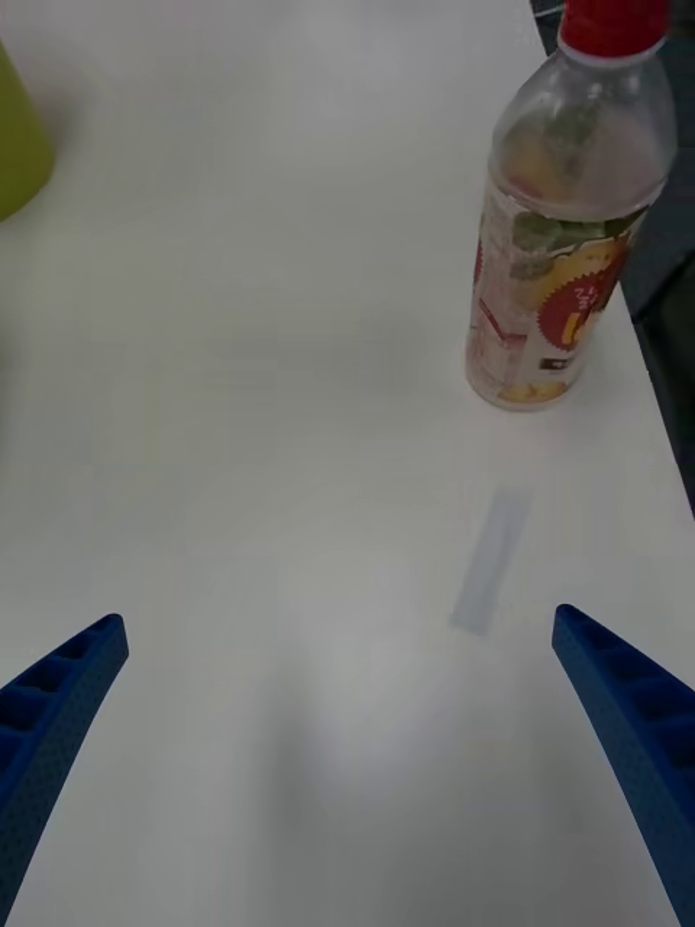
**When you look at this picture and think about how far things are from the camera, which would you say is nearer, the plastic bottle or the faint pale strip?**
The plastic bottle

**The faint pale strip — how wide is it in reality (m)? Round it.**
0.02 metres

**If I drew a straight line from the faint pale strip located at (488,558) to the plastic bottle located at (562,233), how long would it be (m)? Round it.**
0.16 metres

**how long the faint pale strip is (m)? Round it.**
0.08 metres

